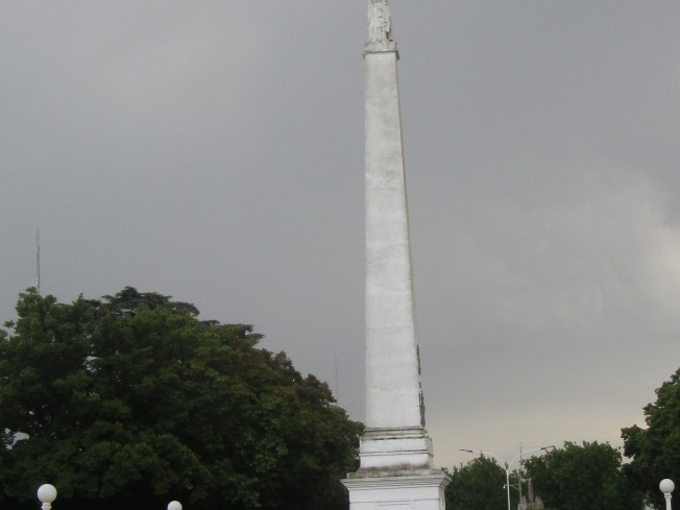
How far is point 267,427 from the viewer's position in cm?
5579

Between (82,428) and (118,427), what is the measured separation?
2058 millimetres

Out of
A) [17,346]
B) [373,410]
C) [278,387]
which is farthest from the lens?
[278,387]

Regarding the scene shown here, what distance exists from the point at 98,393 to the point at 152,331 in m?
3.62

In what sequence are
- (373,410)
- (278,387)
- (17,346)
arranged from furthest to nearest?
1. (278,387)
2. (17,346)
3. (373,410)

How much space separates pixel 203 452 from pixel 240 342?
1020 cm

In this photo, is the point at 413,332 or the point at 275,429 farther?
the point at 275,429

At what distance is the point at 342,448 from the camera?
6216 cm

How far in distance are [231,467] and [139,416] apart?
164 inches

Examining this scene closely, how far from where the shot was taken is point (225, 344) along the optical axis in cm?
5773

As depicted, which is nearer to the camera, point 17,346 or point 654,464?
point 17,346

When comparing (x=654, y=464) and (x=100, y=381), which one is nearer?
(x=100, y=381)

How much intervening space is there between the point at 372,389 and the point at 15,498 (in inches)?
771

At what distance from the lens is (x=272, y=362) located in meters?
65.8

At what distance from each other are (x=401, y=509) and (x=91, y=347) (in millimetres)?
20938

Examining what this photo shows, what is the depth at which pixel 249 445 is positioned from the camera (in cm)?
5419

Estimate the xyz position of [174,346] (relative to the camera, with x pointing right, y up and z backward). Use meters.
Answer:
(-6.65, -3.71, -53.05)

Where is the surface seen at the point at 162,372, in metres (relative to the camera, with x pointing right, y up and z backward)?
(-6.93, -4.60, -51.37)

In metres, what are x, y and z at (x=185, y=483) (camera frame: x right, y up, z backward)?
(-5.86, -8.66, -49.84)

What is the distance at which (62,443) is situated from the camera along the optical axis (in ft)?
162

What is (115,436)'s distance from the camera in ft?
162

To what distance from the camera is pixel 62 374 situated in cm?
5078

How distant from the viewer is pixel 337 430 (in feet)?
202
